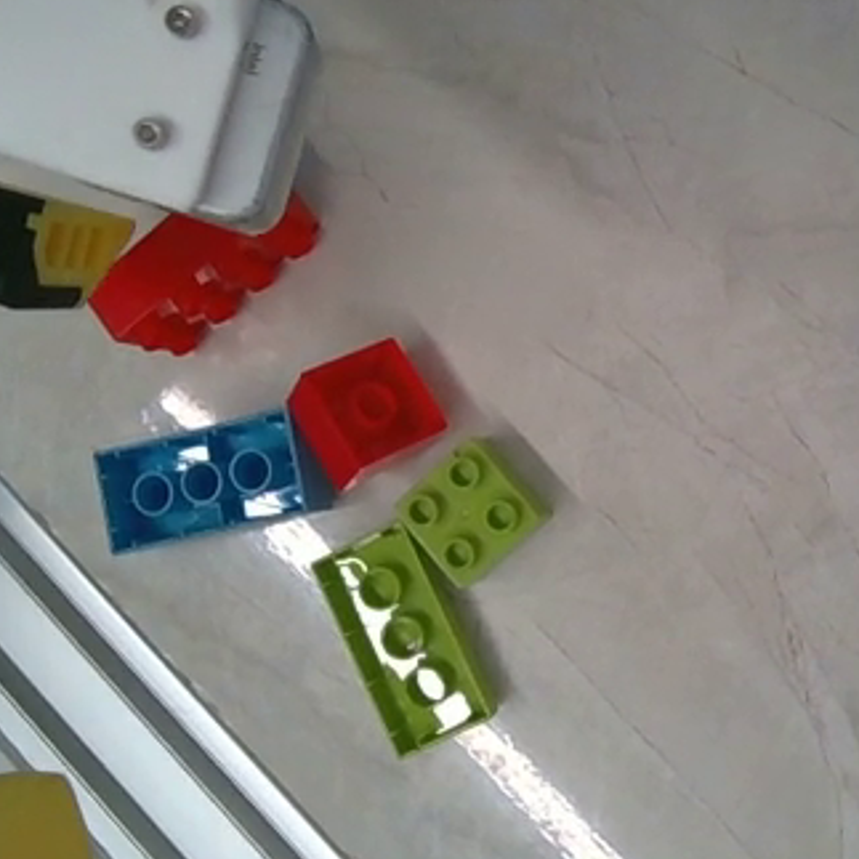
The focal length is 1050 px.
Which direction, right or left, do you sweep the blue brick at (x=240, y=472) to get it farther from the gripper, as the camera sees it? left
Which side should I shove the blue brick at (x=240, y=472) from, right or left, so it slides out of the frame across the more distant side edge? left
